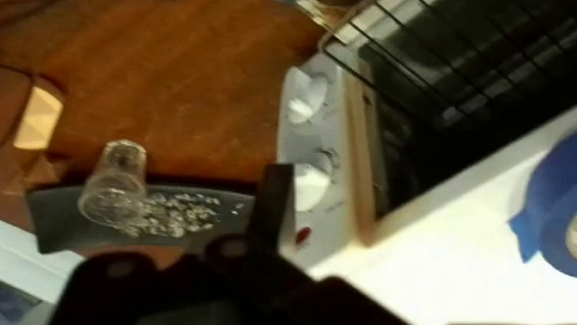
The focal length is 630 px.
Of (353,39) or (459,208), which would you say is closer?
(459,208)

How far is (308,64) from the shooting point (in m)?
0.467

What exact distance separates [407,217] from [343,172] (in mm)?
57

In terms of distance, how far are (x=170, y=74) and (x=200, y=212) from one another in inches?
6.76

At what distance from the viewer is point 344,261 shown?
1.159 ft

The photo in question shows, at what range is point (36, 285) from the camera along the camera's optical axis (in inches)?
76.33

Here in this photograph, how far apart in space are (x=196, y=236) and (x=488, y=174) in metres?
0.410

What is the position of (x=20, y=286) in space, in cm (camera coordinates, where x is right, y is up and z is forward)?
(-75.7, -34.9, 189.5)

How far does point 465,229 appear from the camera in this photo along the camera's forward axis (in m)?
0.330

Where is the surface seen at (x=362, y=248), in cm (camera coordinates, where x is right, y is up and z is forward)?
(4.1, -4.7, 34.6)

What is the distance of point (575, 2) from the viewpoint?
413mm

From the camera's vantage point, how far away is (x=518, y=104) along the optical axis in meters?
0.468

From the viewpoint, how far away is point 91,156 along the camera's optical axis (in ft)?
1.940

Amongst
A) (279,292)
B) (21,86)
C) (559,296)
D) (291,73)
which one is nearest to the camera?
(279,292)

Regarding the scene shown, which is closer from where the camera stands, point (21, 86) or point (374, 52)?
point (374, 52)

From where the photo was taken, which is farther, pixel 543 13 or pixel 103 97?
pixel 103 97

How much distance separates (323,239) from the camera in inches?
14.36

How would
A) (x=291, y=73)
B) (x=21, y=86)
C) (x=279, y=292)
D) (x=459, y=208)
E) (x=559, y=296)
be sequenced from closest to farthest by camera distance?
(x=279, y=292) → (x=459, y=208) → (x=559, y=296) → (x=291, y=73) → (x=21, y=86)

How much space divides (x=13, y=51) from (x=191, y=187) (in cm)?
19.6

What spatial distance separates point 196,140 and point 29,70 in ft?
0.479

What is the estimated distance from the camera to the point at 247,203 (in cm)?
62.7

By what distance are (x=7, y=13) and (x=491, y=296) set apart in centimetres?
38.7

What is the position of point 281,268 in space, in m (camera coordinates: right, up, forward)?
(-0.001, -0.018, 0.109)
